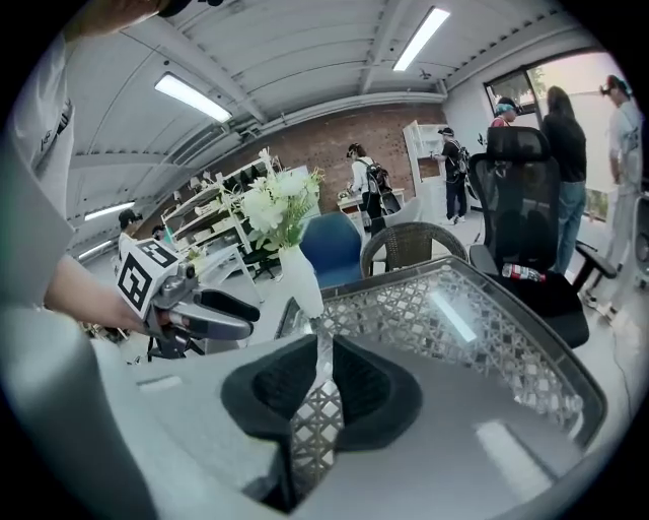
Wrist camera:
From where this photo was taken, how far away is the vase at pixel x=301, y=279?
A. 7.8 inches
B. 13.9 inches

B

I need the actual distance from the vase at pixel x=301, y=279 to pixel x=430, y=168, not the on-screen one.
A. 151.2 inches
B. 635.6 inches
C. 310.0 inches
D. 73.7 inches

A

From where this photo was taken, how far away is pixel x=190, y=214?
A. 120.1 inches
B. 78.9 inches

A

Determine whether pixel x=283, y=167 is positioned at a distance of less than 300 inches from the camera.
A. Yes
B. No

A

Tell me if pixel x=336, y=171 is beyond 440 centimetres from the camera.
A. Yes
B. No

B

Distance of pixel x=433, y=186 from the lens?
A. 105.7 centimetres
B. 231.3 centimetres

B

